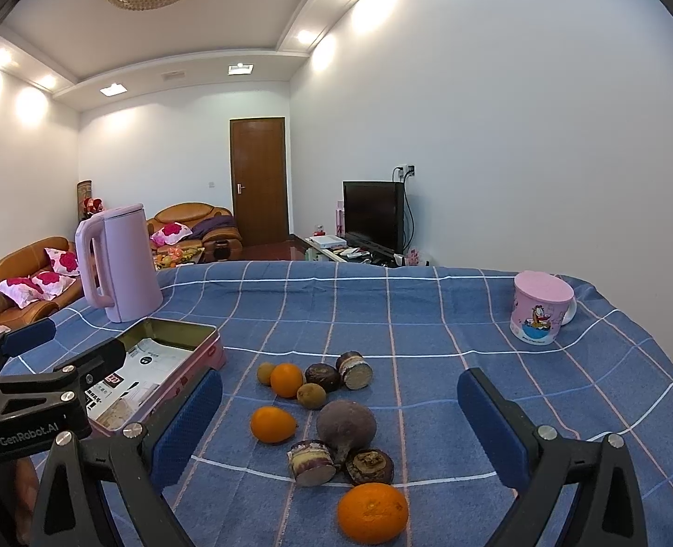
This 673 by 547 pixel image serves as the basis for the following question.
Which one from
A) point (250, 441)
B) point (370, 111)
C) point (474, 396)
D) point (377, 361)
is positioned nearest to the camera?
point (474, 396)

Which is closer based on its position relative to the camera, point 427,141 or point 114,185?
point 427,141

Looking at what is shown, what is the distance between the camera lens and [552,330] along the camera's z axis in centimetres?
32.9

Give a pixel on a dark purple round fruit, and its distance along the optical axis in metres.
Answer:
(346,424), 0.199 metres

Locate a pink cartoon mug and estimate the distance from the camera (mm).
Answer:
(540, 310), 326 mm

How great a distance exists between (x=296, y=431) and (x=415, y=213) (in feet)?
5.461

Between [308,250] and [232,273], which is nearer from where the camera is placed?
[232,273]

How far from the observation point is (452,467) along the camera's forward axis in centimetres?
18.2

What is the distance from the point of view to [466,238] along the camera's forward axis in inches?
53.64

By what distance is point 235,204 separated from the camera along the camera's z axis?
4119 millimetres

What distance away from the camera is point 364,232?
2069 millimetres

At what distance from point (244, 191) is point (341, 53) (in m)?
2.574

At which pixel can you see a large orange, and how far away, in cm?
[373, 511], 13.0 cm

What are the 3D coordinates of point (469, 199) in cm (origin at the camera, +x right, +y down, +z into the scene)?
(66.7, -37.9, 130.0)

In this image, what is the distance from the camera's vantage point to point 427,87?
1.375 meters

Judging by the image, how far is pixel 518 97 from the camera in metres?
0.873

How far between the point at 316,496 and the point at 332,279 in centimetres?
36.8

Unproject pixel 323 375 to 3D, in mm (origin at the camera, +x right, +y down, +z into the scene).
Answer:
(-14, 107, 288)

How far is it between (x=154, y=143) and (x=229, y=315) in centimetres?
432.1

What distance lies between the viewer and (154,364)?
0.323 metres
